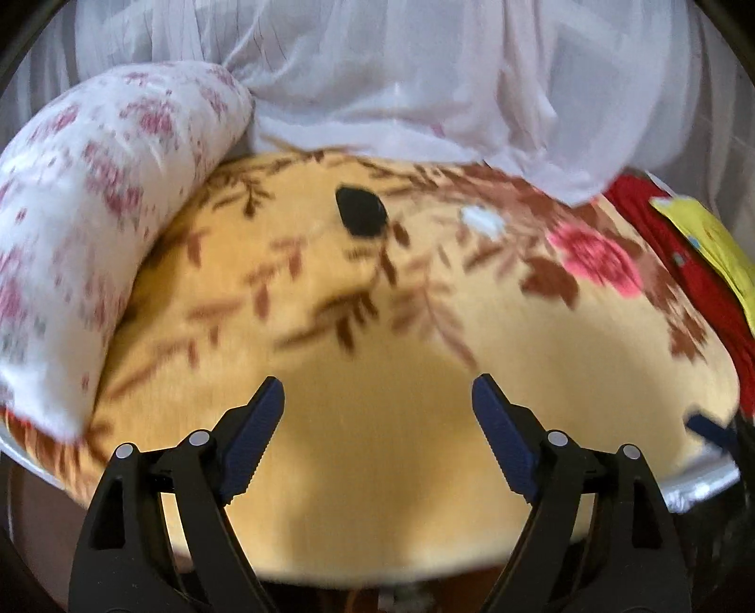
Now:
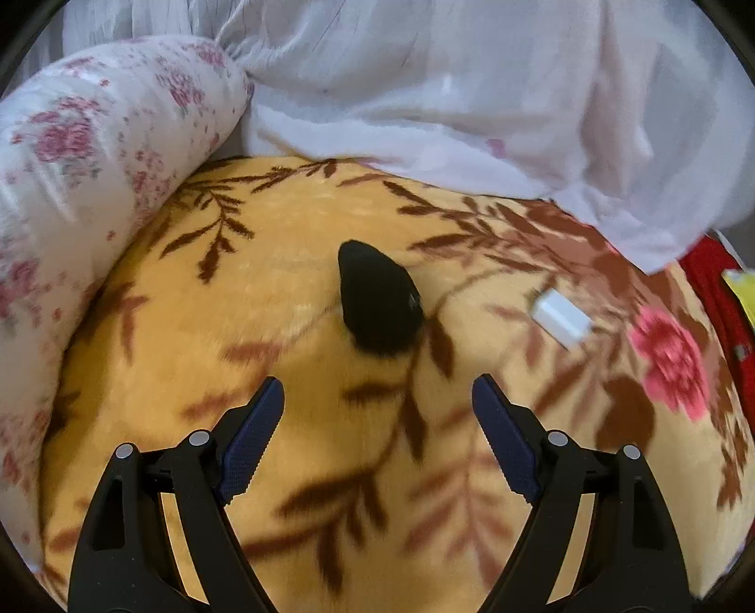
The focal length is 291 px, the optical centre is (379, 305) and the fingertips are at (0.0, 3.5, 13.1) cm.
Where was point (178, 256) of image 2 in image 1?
[225, 208]
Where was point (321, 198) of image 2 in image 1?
[317, 173]
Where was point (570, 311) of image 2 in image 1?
[490, 217]
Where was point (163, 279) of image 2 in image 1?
[218, 220]
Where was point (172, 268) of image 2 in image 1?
[223, 214]
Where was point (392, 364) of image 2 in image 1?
[372, 242]
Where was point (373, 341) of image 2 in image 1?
[360, 232]
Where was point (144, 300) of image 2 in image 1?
[205, 232]
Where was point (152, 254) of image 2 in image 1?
[204, 209]
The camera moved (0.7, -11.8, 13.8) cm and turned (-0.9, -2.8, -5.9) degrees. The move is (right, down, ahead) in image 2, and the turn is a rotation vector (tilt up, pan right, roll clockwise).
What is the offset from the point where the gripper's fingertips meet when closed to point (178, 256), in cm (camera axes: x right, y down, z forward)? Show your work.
Match in image 1: (225, 208)
Lens distortion: too large to triangulate
Depth ≈ 23.2 cm
Right of the camera ≈ -19.8 cm
Down from the camera ≈ -4.8 cm
From the fingertips = (right, down, depth) - fingertips = (-19.8, -4.8, 23.2) - (0.0, 3.5, 13.1) = (-19.8, -8.3, 10.1) cm
If I closed now, would that point be between the fingertips? no
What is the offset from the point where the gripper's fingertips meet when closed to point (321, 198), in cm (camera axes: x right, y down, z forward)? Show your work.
Match in image 1: (317, 173)
Lens distortion: too large to triangulate
Depth ≈ 32.6 cm
Right of the camera ≈ -7.0 cm
Down from the camera ≈ -12.8 cm
From the fingertips = (right, down, depth) - fingertips = (-7.0, -12.8, 32.6) - (0.0, 3.5, 13.1) = (-7.0, -16.3, 19.5) cm
If I closed now, would that point be between the fingertips? no
